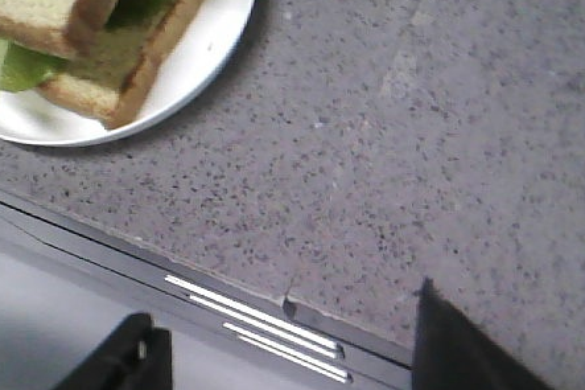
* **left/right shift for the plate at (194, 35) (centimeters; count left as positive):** 4.8
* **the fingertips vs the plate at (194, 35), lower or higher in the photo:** lower
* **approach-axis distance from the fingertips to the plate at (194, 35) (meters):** 0.248
